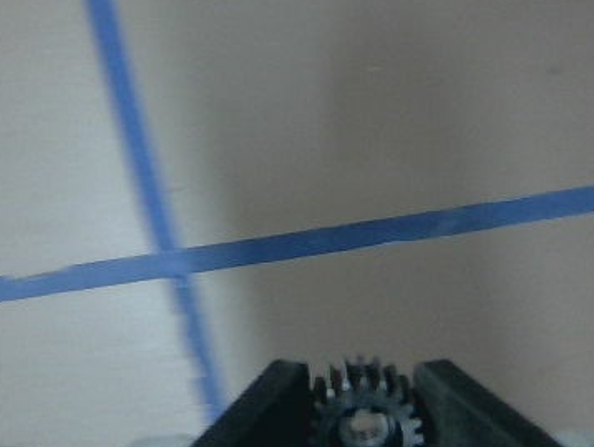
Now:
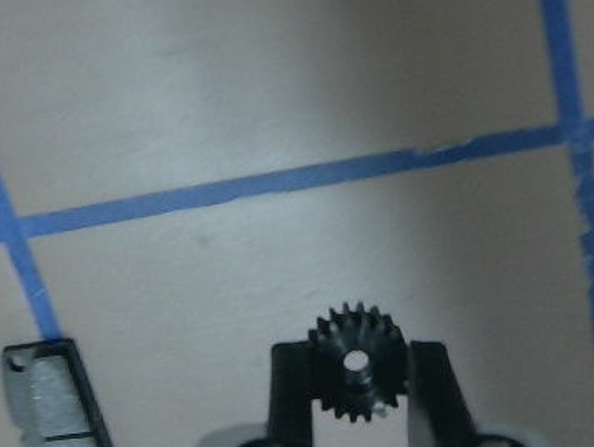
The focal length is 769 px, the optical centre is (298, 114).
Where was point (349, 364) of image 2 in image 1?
moved
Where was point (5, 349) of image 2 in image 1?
out of view
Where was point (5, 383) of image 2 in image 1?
out of view
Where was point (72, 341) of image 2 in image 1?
out of view
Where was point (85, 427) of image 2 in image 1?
out of view
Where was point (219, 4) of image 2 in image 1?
out of view
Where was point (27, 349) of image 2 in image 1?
out of view
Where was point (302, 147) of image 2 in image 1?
out of view
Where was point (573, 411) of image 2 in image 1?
out of view
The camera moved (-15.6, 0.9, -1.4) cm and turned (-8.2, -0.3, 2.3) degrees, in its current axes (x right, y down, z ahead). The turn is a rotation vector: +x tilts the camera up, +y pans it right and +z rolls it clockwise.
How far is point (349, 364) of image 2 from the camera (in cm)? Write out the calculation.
In image 1: it moved, so can't triangulate
Depth ~ 15.6 cm
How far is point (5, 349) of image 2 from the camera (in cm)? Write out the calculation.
In image 1: out of view, so can't triangulate
Depth ~ 34.8 cm
